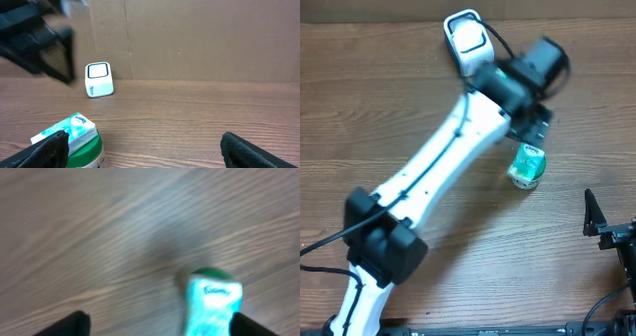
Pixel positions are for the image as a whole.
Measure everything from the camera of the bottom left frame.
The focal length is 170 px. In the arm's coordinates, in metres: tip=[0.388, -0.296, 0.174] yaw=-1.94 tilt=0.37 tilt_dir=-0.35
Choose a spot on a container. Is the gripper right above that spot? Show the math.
Container: at (213, 312)
Where the gripper would land: (156, 271)
Error right in the picture ~ 0.057 m
Error up in the picture ~ -0.023 m
Picture right, in the arm's axes = (cos(yaw), sin(yaw)) = (cos(-1.94), sin(-1.94)) = (-0.361, -0.933)
Picture up, in the arm's axes = (-sin(yaw), cos(yaw)) = (0.933, -0.361)
Move = error right * picture right + error up * picture up = 0.057 * (-0.361, -0.933) + (-0.023) * (0.933, -0.361) = (-0.042, -0.045) m
Target = tip + move = (0.388, -0.296) + (-0.042, -0.045) = (0.346, -0.341) m
Distance to move = sqrt((-0.042)**2 + (-0.045)**2) = 0.062 m
Lined up (within 0.02 m)? 0.062 >= 0.02, so no
